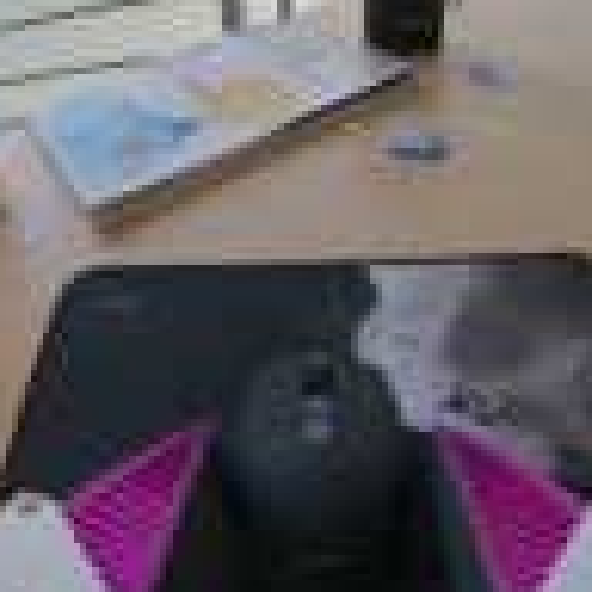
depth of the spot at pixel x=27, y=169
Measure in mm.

372 mm from the camera.

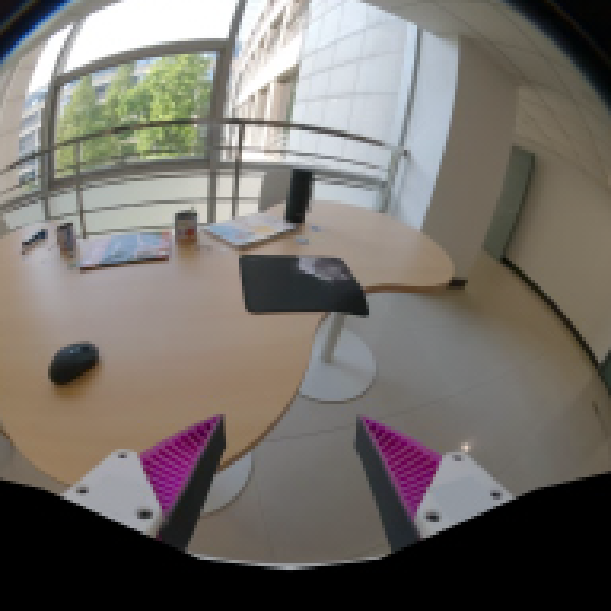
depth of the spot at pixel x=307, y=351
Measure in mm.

498 mm from the camera.

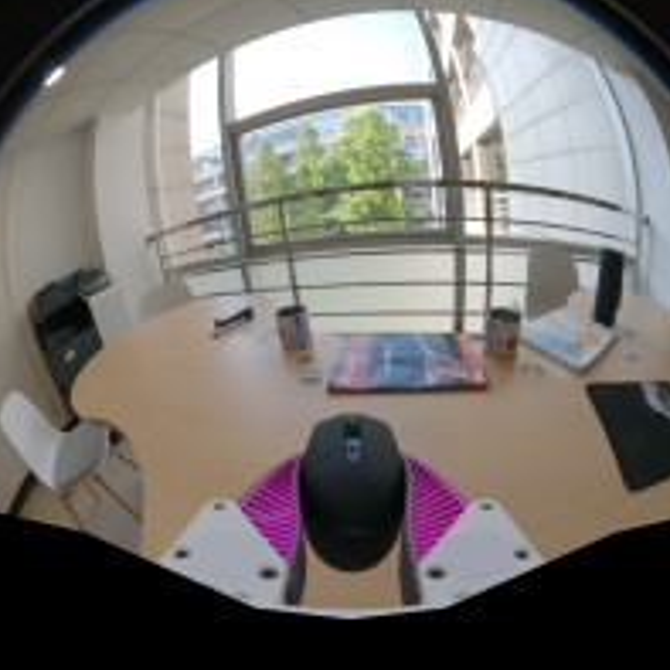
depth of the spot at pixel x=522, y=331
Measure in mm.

568 mm from the camera.

